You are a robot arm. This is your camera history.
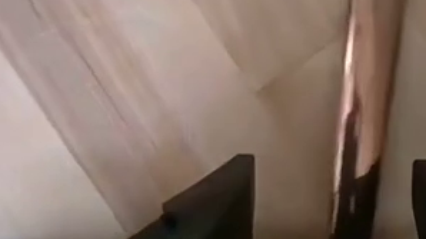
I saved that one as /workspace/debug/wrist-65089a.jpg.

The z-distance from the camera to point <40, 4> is 12.9 centimeters.
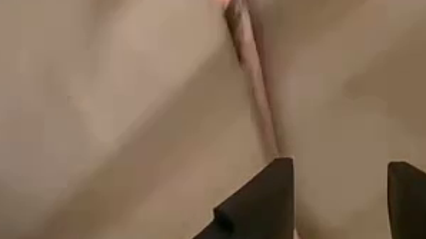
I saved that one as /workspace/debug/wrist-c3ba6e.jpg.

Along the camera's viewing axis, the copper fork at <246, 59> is 19.7 centimeters out.
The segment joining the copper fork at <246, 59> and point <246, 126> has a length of 3.1 centimeters.
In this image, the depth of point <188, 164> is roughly 21.9 centimeters.
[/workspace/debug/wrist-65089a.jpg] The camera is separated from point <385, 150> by 12.0 centimeters.
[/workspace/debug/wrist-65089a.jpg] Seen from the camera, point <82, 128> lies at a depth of 12.9 centimeters.
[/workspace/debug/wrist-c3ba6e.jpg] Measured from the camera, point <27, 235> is 24.6 centimeters away.
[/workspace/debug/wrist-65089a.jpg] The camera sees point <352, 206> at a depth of 11.6 centimeters.
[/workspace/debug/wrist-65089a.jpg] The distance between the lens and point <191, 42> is 12.7 centimeters.
